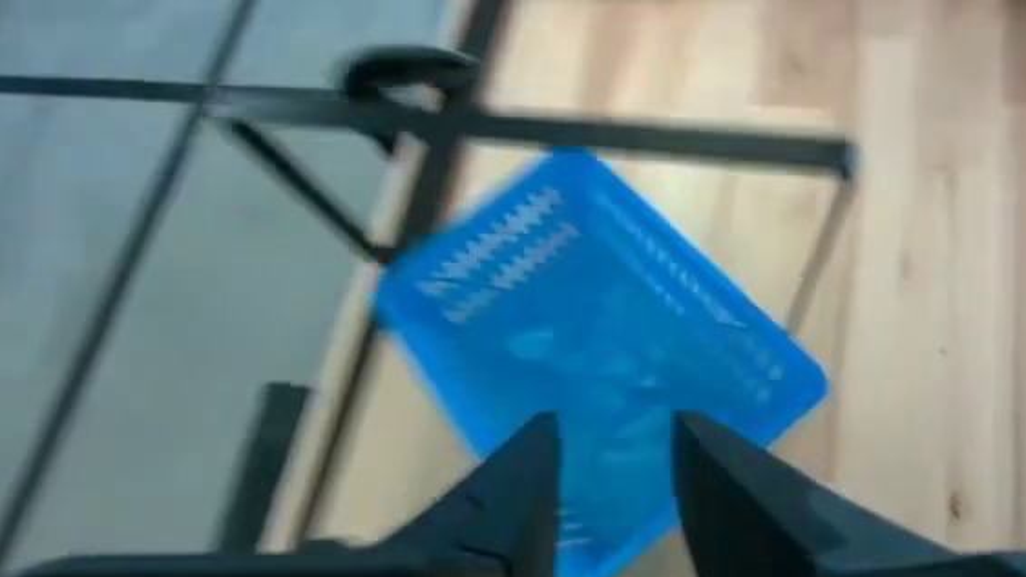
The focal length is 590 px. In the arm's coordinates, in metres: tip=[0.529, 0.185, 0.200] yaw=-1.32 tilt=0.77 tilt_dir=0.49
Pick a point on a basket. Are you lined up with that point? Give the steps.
Basket: pixel (599, 347)
Where the gripper would land if it went straight down: (673, 524)
Error right in the image ≈ -0.026 m
Error up in the image ≈ 0.078 m
Image right, in the arm's axes = (cos(yaw), sin(yaw)) = (cos(-1.32), sin(-1.32)) = (0.248, -0.969)
Image up, in the arm's axes = (-sin(yaw), cos(yaw)) = (0.969, 0.248)
Move = error right * image right + error up * image up = -0.026 * (0.248, -0.969) + 0.078 * (0.969, 0.248) = (0.069, 0.045) m
New position = tip + move = (0.529, 0.185) + (0.069, 0.045) = (0.598, 0.230) m
Length of the move = sqrt(0.069^2 + 0.045^2) = 0.082 m
Lined up (within 0.02 m)? 0.082 >= 0.02, so no
